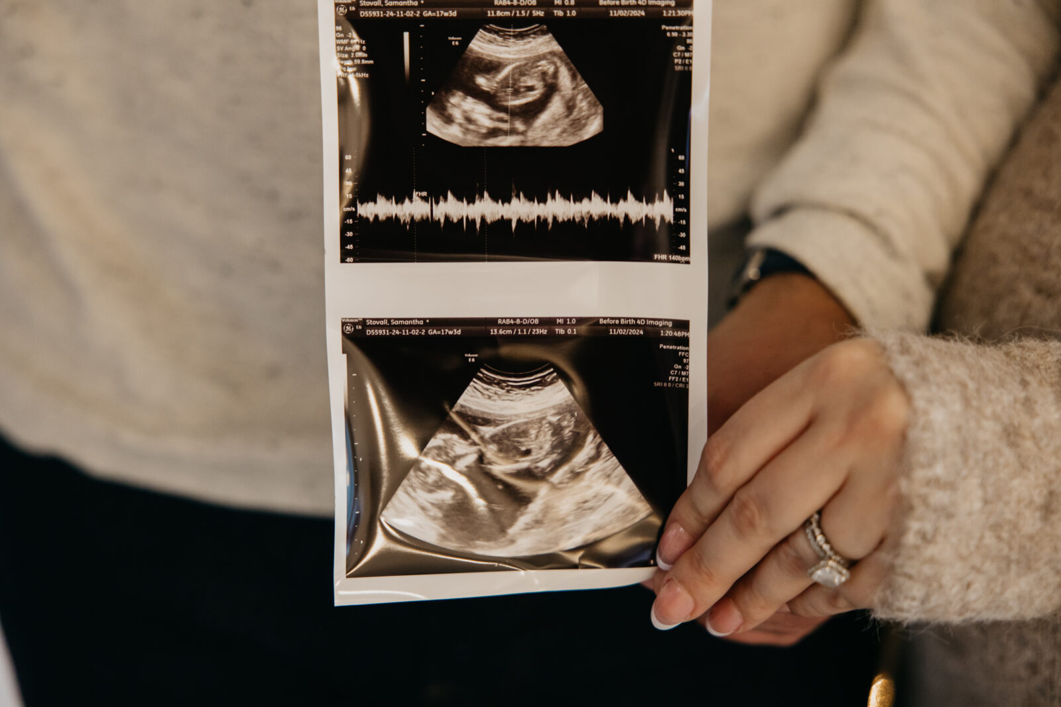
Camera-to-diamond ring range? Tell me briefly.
Looks like 0.202 metres.

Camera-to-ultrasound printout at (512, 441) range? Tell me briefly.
Maybe 0.222 metres.

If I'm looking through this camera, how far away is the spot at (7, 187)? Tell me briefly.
0.252 metres or so.

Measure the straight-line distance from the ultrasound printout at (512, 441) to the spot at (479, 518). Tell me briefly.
Best guess: 0.025 metres.

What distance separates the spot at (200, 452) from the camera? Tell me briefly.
It's 0.273 metres away.

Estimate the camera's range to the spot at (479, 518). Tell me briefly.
Depth: 0.223 metres.

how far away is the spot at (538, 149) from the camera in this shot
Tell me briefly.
I'd say 0.216 metres.

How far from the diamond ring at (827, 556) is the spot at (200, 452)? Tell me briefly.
Approximately 0.214 metres.

